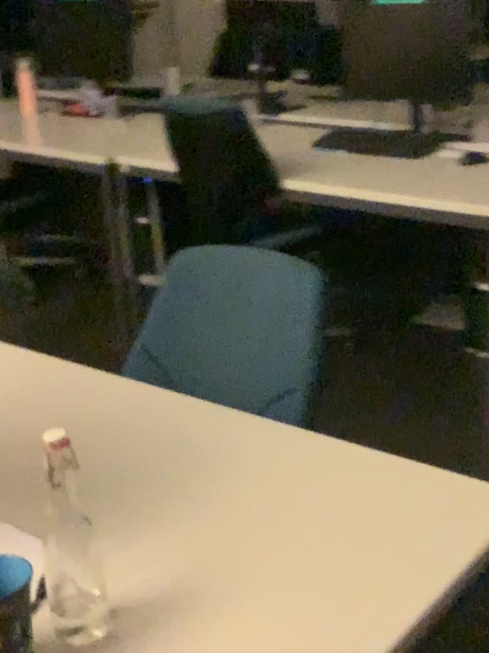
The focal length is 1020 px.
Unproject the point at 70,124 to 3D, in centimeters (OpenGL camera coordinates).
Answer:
(-76, 89, -455)

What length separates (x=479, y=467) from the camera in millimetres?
2878

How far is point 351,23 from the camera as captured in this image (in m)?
3.78

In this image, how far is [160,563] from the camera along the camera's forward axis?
1309 mm

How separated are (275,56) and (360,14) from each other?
724 millimetres

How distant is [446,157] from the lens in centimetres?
350

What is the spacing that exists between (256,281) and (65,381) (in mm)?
389

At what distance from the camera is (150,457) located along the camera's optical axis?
1.57m

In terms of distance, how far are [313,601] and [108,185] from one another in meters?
2.94

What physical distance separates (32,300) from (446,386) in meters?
1.99

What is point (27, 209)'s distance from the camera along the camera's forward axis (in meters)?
4.52

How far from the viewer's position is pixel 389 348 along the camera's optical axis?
3.79 metres

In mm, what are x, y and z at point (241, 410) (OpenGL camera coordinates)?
(-4, -148, -1817)

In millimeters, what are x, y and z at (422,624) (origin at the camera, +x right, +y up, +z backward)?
(211, -354, -1201)

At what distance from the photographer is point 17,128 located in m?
4.62

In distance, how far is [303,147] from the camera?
3724 millimetres
